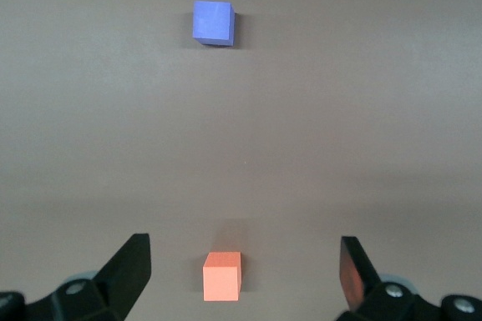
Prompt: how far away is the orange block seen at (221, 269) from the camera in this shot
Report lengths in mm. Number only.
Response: 570

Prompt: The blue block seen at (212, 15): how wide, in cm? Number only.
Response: 6.8

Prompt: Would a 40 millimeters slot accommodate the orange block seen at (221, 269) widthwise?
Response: No.

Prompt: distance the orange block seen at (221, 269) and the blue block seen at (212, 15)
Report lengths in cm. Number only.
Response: 43.9

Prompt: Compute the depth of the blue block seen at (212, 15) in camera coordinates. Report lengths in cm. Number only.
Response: 52.7

